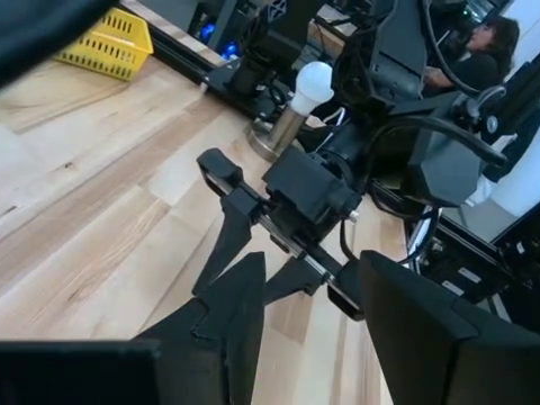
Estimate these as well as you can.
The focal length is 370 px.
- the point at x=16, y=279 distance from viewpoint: 25.7 centimeters.
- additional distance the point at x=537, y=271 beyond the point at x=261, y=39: 9.9 centimeters.
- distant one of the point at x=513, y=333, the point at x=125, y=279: The point at x=125, y=279.
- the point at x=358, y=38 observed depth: 30.5 centimeters.
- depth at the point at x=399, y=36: 30.7 centimeters.
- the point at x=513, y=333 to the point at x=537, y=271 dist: 73.9 centimeters.
